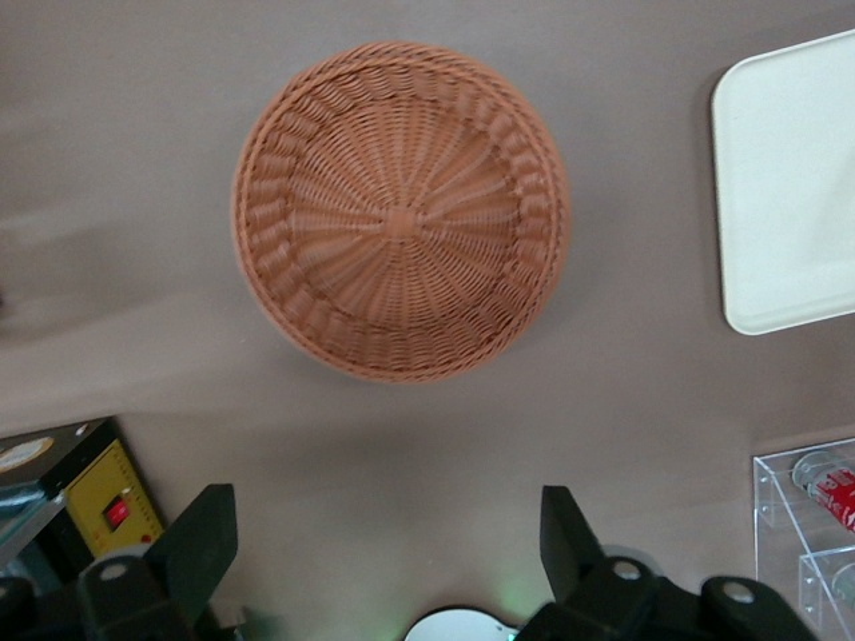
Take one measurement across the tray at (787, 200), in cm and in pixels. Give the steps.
Real span ≈ 26.8 cm
Edges: (782, 48), (782, 329)
Apparent span = 329 - 48 = 281 px
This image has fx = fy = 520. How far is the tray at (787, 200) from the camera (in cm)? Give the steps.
Distance from the camera = focal length · real span / apparent span = 520 · 26.8 / 281 = 49.6 cm
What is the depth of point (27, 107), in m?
0.465
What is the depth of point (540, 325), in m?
0.540
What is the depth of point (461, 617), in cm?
64.9
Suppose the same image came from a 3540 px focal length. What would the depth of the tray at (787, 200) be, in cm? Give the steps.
Distance from the camera = focal length · real span / apparent span = 3540 · 26.8 / 281 = 337.6 cm
